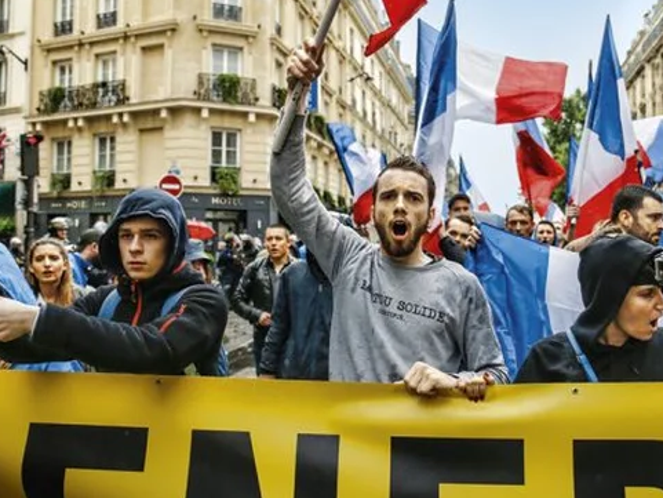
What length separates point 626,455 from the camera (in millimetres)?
2235

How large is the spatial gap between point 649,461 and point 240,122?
3004 centimetres

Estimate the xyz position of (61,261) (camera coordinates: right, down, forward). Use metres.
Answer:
(-1.52, 0.07, 4.45)

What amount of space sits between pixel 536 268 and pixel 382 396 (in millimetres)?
2486

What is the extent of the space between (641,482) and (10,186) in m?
26.4

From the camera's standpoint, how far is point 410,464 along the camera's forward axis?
2332 mm

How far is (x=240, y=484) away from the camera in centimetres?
235

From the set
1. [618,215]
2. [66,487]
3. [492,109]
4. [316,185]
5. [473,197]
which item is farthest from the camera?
[316,185]

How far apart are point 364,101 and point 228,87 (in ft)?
63.9

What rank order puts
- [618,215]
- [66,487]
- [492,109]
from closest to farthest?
[66,487], [618,215], [492,109]

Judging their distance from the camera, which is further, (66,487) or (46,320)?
(66,487)

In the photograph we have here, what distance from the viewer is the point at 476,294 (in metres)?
2.68

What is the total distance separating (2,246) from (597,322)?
2725mm

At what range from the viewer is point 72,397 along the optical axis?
2.49m

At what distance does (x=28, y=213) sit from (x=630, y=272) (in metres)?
10.7

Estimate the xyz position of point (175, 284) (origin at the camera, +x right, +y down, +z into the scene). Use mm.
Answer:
(-526, 121, 2652)

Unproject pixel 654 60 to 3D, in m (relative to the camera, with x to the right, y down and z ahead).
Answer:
(24.53, -14.37, 56.40)

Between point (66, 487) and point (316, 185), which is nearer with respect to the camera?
point (66, 487)

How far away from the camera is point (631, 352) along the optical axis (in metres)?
2.60

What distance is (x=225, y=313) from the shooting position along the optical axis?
2.41 meters

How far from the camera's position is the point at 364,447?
2360 mm

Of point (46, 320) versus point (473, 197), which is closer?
point (46, 320)

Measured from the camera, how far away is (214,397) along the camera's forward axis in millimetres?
2430
